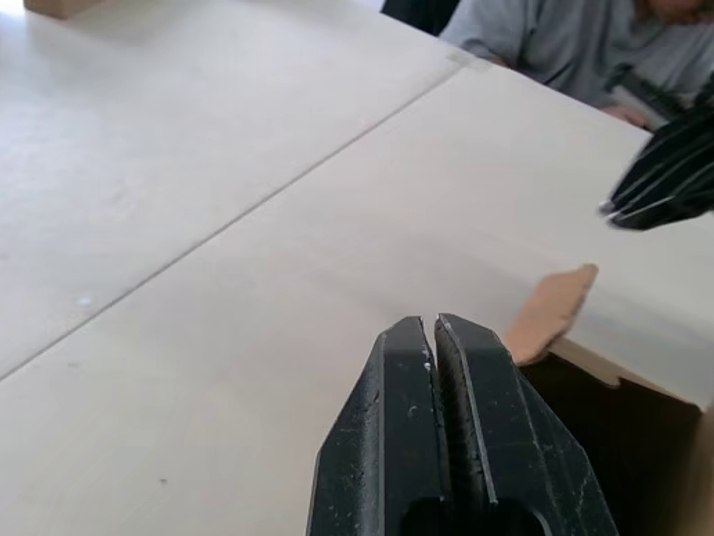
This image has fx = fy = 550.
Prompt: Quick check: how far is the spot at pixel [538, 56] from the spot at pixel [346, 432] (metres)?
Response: Somewhere around 1.020 metres.

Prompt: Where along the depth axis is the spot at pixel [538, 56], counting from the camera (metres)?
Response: 0.950 metres.

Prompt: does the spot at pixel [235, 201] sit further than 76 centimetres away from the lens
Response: no

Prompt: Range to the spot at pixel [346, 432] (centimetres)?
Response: The camera is 6.5 centimetres from the spot at pixel [346, 432].

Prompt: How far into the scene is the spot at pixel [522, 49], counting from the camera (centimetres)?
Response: 94.6 centimetres from the camera.

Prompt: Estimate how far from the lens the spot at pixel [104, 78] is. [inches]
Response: The camera is 15.9 inches from the spot at pixel [104, 78].

